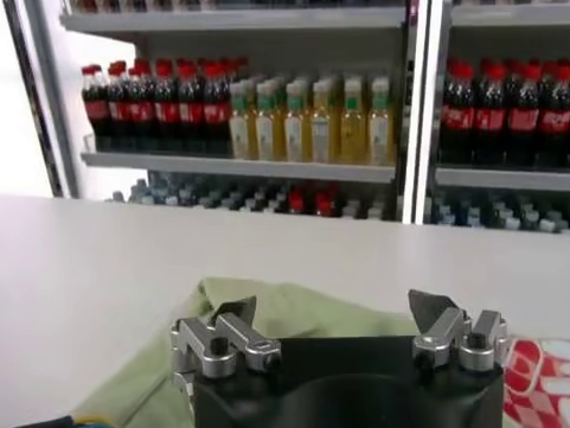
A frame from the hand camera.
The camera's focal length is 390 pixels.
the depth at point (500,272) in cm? 34.4 cm.
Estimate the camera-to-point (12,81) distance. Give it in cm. 195.7 cm.
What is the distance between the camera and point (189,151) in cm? 110.8 cm.
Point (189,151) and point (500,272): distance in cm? 91.9 cm.
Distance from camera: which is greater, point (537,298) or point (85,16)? Point (85,16).
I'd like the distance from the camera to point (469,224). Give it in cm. 99.4 cm.
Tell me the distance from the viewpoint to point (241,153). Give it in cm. 106.1 cm.
